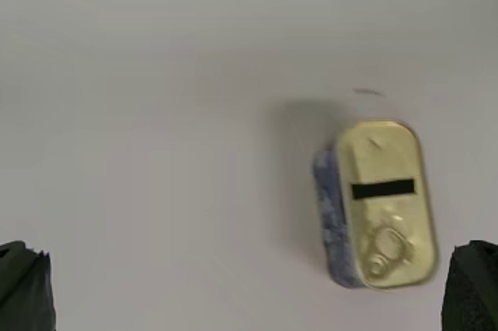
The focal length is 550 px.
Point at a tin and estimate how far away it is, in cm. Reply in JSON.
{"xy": [371, 169], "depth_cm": 31.1}
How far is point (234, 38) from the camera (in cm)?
35.9
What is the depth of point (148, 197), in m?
0.324
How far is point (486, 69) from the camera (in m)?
0.423
